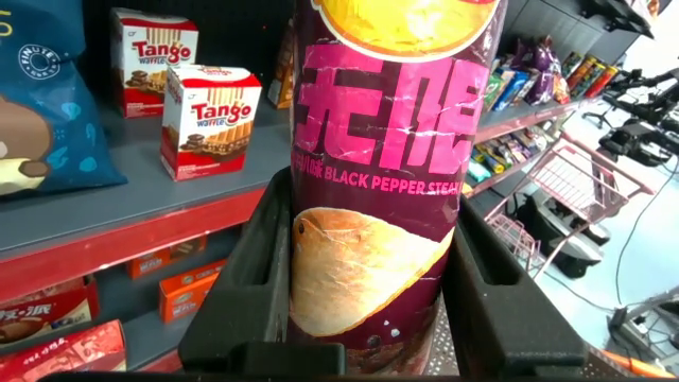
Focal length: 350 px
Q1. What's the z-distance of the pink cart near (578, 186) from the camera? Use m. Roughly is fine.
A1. ~1.54 m.

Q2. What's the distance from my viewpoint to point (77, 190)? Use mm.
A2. ~355 mm.

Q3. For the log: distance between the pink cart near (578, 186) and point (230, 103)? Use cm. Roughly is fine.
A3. ~169 cm.

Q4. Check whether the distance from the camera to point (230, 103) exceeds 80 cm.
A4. No.

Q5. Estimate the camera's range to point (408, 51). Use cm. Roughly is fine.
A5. ~7 cm.

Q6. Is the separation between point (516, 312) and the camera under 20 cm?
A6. Yes.

